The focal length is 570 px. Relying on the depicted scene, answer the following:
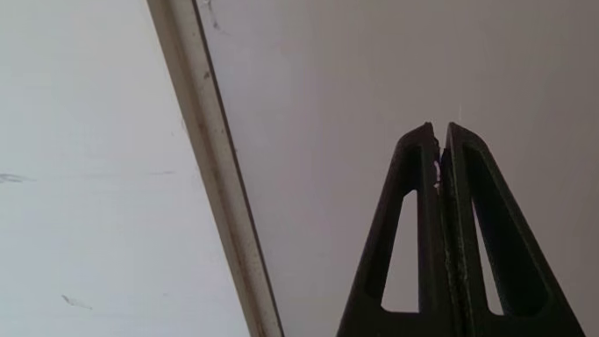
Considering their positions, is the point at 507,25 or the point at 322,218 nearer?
the point at 507,25

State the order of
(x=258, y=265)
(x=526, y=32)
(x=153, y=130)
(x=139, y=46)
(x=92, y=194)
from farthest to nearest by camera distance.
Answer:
(x=258, y=265)
(x=92, y=194)
(x=153, y=130)
(x=139, y=46)
(x=526, y=32)

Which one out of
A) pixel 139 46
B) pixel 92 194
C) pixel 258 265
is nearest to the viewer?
pixel 139 46

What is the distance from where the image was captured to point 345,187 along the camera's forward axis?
2.342ft

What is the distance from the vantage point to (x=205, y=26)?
24.72 inches

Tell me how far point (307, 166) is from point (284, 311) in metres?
0.27

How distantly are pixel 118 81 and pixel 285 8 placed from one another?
0.20 m

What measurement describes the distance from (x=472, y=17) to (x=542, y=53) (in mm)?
85

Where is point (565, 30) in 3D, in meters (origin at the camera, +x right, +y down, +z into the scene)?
(0.274, -0.143, 0.553)

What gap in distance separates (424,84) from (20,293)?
64.4cm

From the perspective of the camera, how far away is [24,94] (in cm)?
67.6

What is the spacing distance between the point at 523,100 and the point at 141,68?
41.1 centimetres

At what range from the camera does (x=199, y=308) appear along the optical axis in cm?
83.4

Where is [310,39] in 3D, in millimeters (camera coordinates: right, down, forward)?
(15, -137, 612)

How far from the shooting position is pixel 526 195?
67.0cm

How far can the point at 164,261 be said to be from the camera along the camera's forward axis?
0.79m

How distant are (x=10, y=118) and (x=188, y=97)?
203 mm

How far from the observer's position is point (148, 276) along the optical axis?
2.661ft

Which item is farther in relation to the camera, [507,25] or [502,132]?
[502,132]

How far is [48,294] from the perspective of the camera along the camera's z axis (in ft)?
2.84

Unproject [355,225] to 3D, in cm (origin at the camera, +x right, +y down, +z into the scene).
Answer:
(7.7, 7.5, 74.4)

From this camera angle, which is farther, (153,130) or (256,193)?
(256,193)

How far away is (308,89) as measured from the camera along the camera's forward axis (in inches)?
25.47
